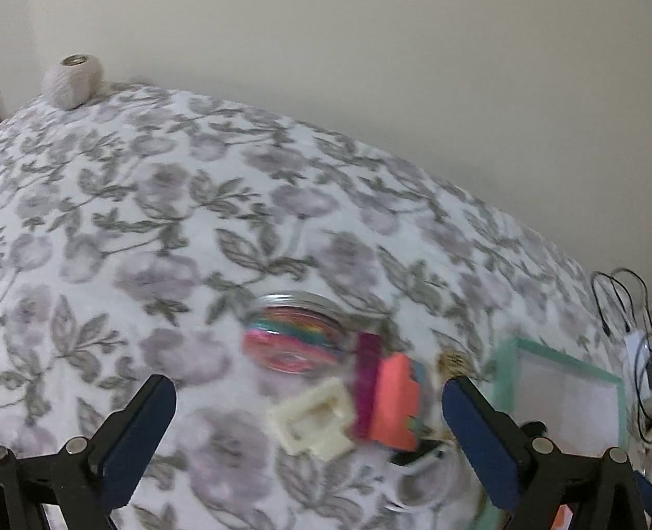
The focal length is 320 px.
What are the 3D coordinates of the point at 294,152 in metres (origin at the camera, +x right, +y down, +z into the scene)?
(-0.037, -0.140, 0.377)

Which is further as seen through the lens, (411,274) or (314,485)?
(411,274)

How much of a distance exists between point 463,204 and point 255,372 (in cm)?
33.5

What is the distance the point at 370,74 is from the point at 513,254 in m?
0.303

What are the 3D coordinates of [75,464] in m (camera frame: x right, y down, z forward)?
(-0.060, 0.047, 0.047)

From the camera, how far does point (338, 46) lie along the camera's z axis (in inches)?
14.08

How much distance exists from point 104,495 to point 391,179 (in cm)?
39.9

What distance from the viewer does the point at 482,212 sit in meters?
0.396

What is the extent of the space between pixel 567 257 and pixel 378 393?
41.5cm

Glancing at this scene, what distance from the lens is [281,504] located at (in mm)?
168

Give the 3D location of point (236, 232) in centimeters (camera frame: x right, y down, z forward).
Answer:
(-8.3, -3.1, 28.7)

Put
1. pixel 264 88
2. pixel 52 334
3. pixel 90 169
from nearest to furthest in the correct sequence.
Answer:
pixel 52 334, pixel 90 169, pixel 264 88

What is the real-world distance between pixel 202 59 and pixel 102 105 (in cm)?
18.3

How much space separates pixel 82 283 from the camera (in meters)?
0.222

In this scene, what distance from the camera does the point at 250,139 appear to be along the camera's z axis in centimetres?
37.8

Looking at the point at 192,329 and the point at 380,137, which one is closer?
the point at 192,329

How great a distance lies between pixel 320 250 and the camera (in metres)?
0.296

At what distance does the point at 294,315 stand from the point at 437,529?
0.667 ft

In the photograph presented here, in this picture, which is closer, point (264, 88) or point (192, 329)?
point (192, 329)

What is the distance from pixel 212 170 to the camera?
33.2cm

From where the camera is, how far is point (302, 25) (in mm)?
347

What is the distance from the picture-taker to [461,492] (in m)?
0.192

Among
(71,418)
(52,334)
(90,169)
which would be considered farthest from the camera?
(90,169)
